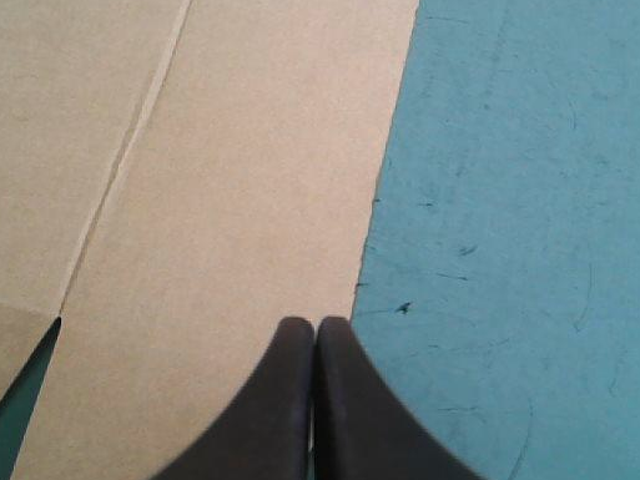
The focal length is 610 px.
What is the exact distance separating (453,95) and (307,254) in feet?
0.297

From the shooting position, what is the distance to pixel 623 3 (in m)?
0.266

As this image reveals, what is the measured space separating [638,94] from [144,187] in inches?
8.02

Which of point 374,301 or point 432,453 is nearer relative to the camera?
point 432,453

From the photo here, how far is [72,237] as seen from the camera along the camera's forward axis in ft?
0.770

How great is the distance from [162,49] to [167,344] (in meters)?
0.123

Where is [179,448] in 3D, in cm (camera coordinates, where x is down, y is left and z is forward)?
(7.1, 4.8, 21.6)

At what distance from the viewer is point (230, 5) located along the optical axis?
26.2 centimetres

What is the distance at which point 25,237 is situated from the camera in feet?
0.768

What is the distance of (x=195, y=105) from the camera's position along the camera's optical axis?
250 mm

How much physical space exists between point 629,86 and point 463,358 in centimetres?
13.3

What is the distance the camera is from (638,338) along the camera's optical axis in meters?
0.229

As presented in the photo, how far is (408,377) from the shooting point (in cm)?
22.4

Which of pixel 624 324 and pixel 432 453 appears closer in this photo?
pixel 432 453

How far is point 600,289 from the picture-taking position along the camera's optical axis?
0.233 m

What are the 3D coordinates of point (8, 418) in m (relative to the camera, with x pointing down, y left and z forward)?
(0.061, 0.108, 0.217)

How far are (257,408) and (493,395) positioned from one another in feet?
0.512

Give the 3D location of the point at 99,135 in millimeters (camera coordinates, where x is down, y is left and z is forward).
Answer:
(-42, 89, 246)

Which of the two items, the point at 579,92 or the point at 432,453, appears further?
the point at 579,92

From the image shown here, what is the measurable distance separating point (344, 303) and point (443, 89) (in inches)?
3.88

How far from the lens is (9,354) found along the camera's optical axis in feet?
0.731
